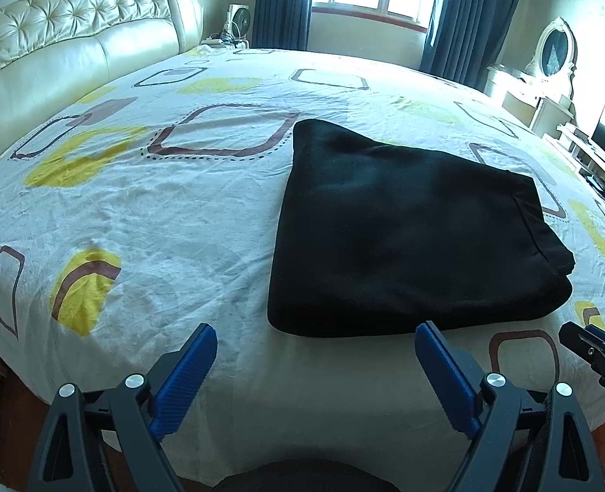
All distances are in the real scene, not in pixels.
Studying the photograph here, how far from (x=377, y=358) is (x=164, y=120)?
1.622 feet

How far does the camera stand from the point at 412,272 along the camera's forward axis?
6.53 inches

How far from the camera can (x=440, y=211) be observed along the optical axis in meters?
0.20

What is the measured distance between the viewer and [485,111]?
0.78 meters

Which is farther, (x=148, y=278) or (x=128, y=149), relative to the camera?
(x=128, y=149)

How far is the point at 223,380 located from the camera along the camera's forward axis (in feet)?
0.46

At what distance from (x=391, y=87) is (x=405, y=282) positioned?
2.617 ft

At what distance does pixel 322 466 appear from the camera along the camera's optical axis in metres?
0.10

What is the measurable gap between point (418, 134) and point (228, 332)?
45.9cm

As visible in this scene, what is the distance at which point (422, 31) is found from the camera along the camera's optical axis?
222.6 cm

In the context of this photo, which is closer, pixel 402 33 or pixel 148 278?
pixel 148 278

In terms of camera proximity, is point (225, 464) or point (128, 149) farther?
point (128, 149)

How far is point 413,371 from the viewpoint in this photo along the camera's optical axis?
15.1 cm

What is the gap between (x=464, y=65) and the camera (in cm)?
224.8

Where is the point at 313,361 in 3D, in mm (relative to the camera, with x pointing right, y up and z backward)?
(6, -71, -155)

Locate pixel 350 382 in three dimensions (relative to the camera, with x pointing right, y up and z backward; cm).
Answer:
(2.9, -8.3, -14.7)

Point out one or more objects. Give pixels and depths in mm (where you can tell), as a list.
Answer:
- wide bed (141, 196): 255 mm
- padded cream headboard (75, 46)

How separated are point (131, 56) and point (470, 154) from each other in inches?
49.62
